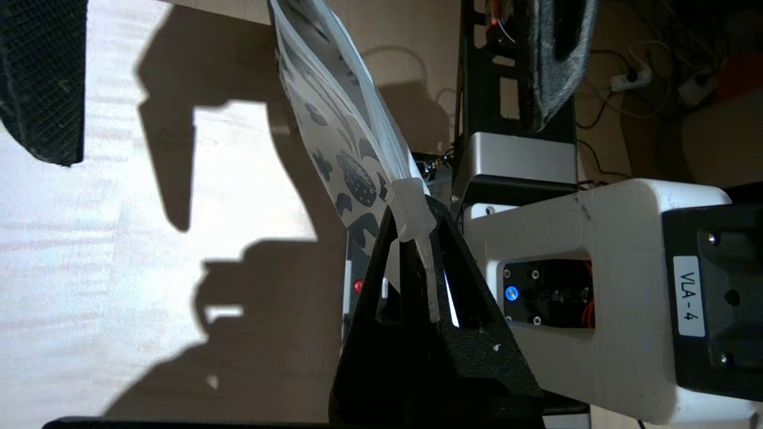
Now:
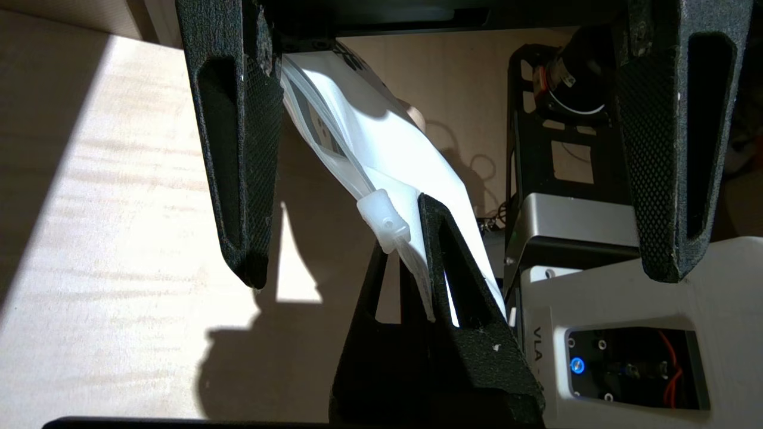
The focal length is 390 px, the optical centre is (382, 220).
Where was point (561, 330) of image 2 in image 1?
[494, 262]
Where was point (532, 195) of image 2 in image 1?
[476, 134]
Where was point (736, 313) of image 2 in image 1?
[621, 247]
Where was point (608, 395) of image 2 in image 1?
[536, 318]
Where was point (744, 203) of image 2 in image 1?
[697, 137]
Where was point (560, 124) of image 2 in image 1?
[509, 61]
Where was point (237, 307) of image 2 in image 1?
[161, 253]
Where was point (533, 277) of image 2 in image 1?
[474, 214]
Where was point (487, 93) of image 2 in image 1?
[456, 21]
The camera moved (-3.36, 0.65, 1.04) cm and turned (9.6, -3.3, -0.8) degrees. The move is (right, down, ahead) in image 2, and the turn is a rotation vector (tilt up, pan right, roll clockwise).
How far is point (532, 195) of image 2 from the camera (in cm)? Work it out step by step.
Match in image 1: (476, 134)
Lens distortion: small
Corrected for the turn = (476, 134) rotated by (-9.6, 3.3, 0.8) degrees = (499, 201)
Shift in x = 499 - 532 = -33 px
Pixels from centre = 499 - 382 = 117 px
Depth = (focal length × move right - pixels from centre × move ahead) / shift = (390 × (-3.36) - 117 × 1.04) / (-33) = (-1310.4 - 121.68) / (-33) = -1432.08 / (-33) = 43.4 cm
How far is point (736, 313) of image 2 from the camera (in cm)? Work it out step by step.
Match in image 1: (621, 247)
Lens distortion: small
Corrected for the turn = (621, 247) rotated by (-9.6, 3.3, 0.8) degrees = (659, 320)
Shift in x = 659 - 736 = -77 px
Pixels from centre = 659 - 382 = 277 px
Depth = (focal length × move right - pixels from centre × move ahead) / shift = (390 × (-3.36) - 277 × 1.04) / (-77) = (-1310.4 - 288.08) / (-77) = -1598.48 / (-77) = 20.8 cm
